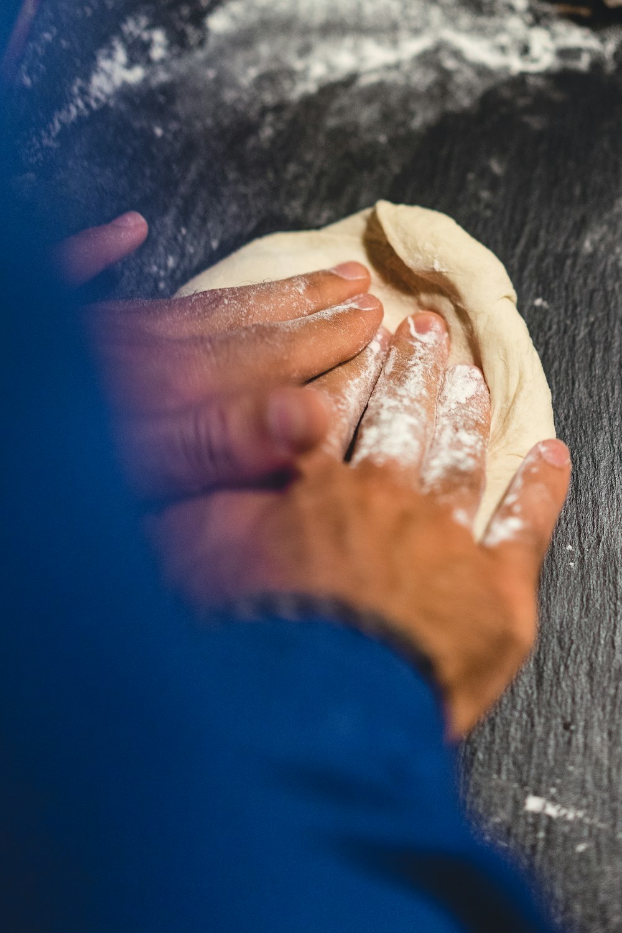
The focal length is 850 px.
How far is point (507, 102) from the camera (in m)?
0.574
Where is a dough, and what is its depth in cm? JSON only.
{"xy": [431, 285], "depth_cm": 44.4}
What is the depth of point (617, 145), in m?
0.545
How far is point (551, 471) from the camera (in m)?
0.364
